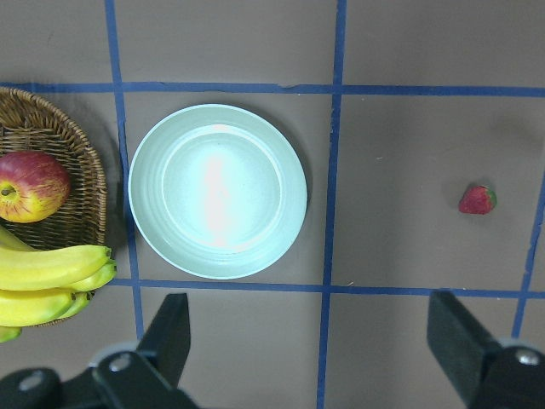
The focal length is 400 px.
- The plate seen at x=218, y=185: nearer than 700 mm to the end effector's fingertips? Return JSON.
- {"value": true}
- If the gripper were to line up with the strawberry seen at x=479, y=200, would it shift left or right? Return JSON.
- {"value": "right"}
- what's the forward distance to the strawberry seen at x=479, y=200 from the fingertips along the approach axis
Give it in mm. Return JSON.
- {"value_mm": 277}
